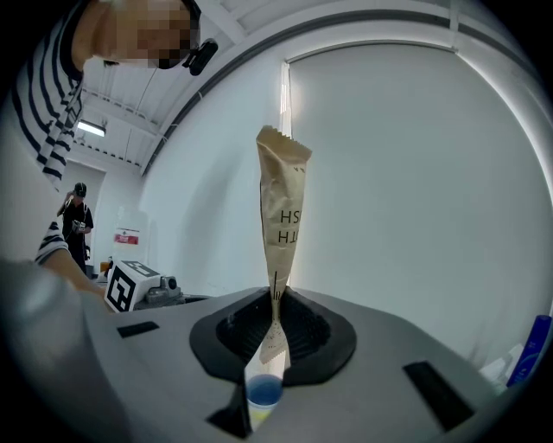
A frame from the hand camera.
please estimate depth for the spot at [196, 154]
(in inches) About 21.7 in from the camera.
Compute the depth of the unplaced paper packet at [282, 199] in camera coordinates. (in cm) Maybe 7.5 cm.
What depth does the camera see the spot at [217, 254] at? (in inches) 12.7 in.
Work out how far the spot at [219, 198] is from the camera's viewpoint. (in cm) It's 35.6 cm away.
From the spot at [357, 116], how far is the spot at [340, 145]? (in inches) Estimated: 6.4 in.
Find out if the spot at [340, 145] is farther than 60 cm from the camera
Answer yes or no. No.
